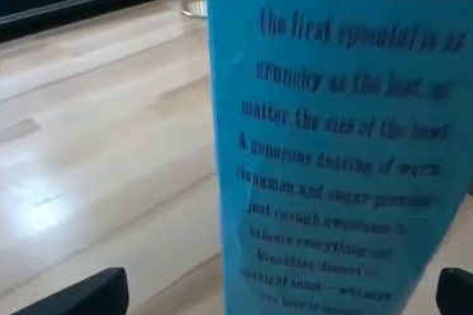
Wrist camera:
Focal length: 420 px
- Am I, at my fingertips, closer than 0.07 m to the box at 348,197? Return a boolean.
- True
